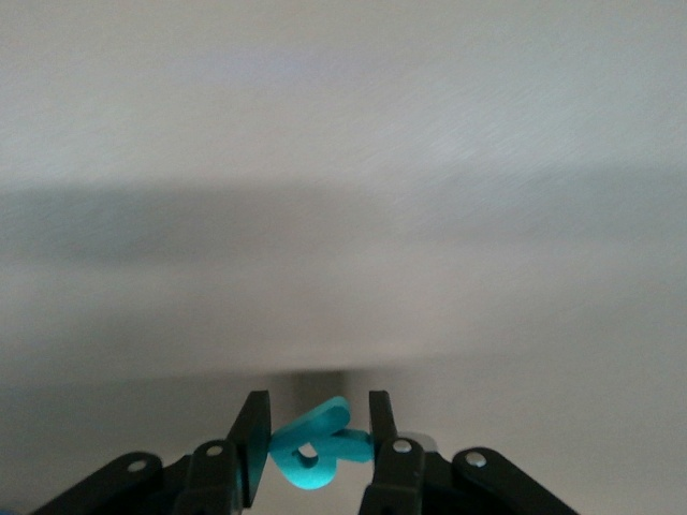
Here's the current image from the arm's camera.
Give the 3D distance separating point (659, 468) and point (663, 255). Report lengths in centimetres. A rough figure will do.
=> Looks like 10 centimetres.
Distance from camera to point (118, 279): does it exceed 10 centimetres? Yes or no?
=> yes
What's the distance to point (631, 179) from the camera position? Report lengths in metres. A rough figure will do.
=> Roughly 0.17 metres from the viewpoint.
